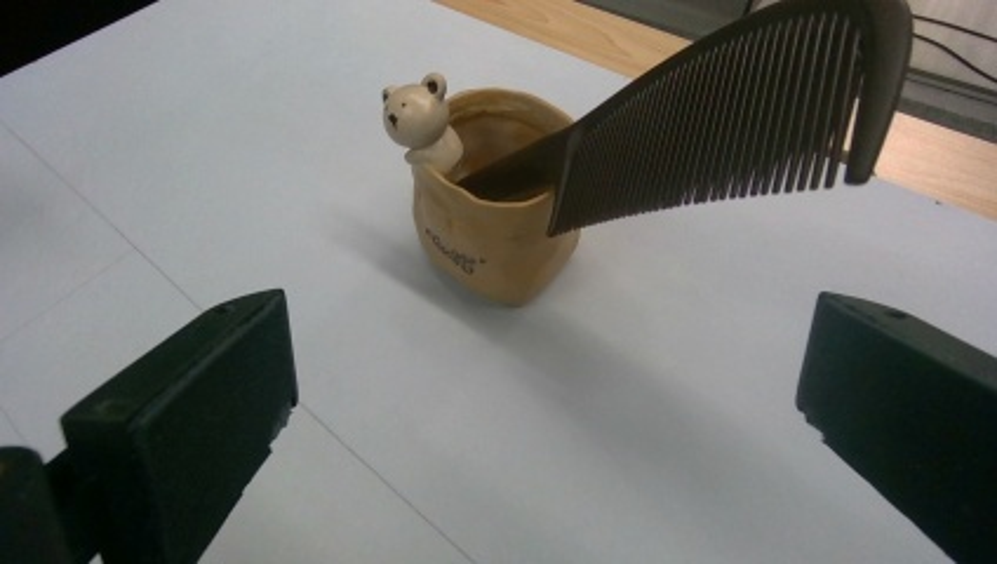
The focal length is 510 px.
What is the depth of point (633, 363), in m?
0.241
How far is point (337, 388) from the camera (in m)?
0.242
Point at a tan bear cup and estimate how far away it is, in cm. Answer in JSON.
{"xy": [490, 245], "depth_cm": 21.9}
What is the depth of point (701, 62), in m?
0.133
